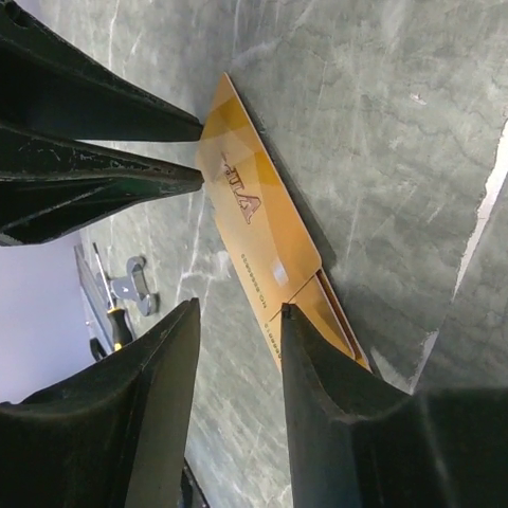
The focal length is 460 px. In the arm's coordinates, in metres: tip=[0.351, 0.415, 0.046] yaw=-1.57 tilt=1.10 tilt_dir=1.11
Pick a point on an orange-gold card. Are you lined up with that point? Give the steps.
Orange-gold card: pixel (268, 240)
Spot straight below the gripper: (303, 289)
Error right in the image ≈ -0.023 m
Error up in the image ≈ 0.009 m
Image right, in the arm's axes = (cos(yaw), sin(yaw)) = (cos(-1.57), sin(-1.57)) = (0.001, -1.000)
Image up, in the arm's axes = (-sin(yaw), cos(yaw)) = (1.000, 0.001)
Move = error right * image right + error up * image up = -0.023 * (0.001, -1.000) + 0.009 * (1.000, 0.001) = (0.009, 0.023) m
New position = tip + move = (0.351, 0.415) + (0.009, 0.023) = (0.360, 0.438) m
Length of the move = sqrt(0.009^2 + 0.023^2) = 0.025 m
Lined up (within 0.02 m)? 0.025 >= 0.02, so no
